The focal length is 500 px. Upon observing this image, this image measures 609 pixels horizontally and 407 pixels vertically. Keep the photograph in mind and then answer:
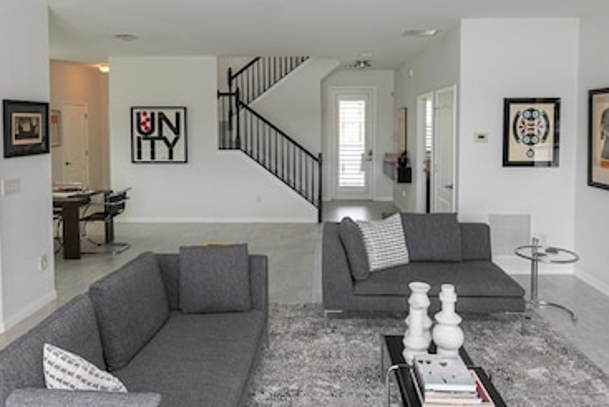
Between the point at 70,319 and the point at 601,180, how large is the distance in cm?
468

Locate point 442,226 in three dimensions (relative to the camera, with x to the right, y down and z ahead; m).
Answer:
(1.24, 0.19, 4.53)

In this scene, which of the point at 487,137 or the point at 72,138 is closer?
the point at 487,137

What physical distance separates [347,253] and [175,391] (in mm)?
2075

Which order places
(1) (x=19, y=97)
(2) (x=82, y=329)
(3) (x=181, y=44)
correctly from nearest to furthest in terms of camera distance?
1. (2) (x=82, y=329)
2. (1) (x=19, y=97)
3. (3) (x=181, y=44)

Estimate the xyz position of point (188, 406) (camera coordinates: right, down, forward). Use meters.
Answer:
(-0.49, 0.83, 2.19)

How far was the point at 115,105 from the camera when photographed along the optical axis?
322 inches

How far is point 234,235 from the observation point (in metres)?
7.62

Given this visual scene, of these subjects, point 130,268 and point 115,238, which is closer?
point 130,268

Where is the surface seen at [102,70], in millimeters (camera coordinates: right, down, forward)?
(-4158, -2742, 9927)

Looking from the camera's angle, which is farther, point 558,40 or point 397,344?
point 558,40

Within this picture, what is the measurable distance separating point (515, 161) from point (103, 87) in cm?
833

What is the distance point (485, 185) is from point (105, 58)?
6.35 meters

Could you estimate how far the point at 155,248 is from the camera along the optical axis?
683 cm

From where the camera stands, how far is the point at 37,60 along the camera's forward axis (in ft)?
14.1

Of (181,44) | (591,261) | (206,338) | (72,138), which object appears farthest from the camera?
(72,138)

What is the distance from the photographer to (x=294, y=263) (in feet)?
20.1

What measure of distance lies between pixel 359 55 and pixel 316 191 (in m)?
2.70

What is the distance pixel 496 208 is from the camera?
17.7 feet

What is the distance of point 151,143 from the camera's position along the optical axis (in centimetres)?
824

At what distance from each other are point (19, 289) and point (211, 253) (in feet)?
6.67

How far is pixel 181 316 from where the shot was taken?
10.8ft

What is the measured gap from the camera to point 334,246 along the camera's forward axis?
4108 millimetres
